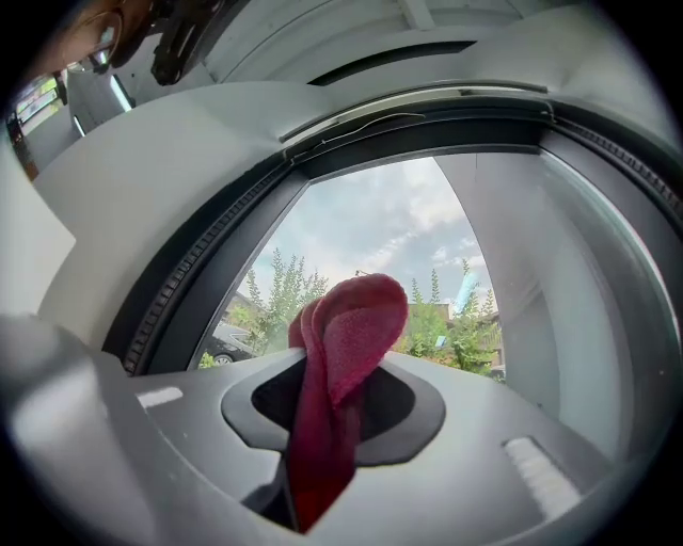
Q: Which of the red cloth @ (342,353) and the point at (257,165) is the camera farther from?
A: The point at (257,165).
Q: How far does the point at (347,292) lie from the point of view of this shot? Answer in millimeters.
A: 78 mm.
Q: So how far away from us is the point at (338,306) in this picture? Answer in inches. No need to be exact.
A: 3 in.
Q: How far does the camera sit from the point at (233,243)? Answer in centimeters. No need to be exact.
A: 25 cm.
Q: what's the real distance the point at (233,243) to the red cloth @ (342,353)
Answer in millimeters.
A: 277 mm.
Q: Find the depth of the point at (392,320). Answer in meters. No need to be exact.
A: 0.06 m.
